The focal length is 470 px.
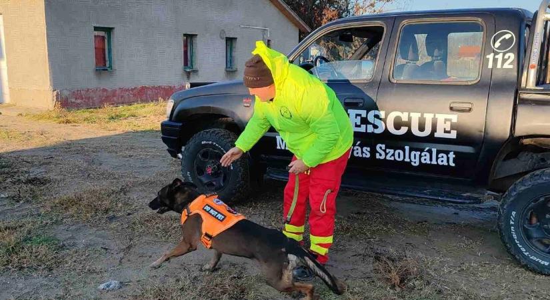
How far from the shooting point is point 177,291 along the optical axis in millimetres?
3234

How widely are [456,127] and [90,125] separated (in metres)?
9.13

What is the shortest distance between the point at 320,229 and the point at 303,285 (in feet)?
2.13

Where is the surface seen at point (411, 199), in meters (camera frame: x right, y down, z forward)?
(1.62, 0.59, 5.55)

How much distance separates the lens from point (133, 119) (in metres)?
11.7

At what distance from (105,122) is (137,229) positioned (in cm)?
747

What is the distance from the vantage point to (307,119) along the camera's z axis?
322 centimetres

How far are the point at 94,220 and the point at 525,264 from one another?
3.82 m

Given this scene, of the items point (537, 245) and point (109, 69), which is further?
point (109, 69)

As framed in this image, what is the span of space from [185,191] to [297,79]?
1.26m

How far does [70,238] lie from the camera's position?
4.14 m

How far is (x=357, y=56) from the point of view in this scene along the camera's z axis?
5020mm

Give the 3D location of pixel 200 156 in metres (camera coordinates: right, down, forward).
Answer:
(-0.80, 0.07, 5.02)

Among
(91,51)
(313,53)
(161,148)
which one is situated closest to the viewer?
(313,53)

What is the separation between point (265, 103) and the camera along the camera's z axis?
11.2 ft

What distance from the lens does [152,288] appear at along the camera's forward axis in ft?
10.7

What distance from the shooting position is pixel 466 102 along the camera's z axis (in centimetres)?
377

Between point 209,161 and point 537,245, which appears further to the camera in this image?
point 209,161

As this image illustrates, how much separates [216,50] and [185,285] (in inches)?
644

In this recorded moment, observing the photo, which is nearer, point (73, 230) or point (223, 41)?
point (73, 230)

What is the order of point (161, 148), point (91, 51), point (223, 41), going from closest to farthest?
point (161, 148), point (91, 51), point (223, 41)

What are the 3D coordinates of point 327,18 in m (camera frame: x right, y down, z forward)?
(2.88, -7.30, 25.97)

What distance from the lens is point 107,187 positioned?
559 cm
